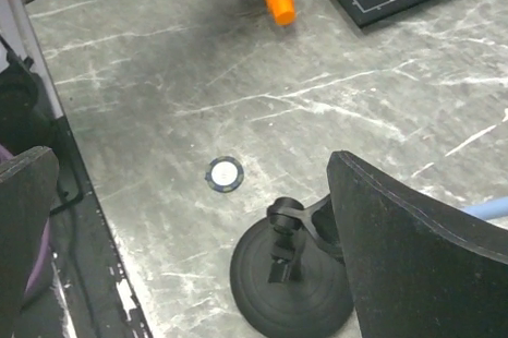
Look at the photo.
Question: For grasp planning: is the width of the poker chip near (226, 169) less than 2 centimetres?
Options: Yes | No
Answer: No

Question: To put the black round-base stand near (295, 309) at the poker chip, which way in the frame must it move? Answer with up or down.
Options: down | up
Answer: up

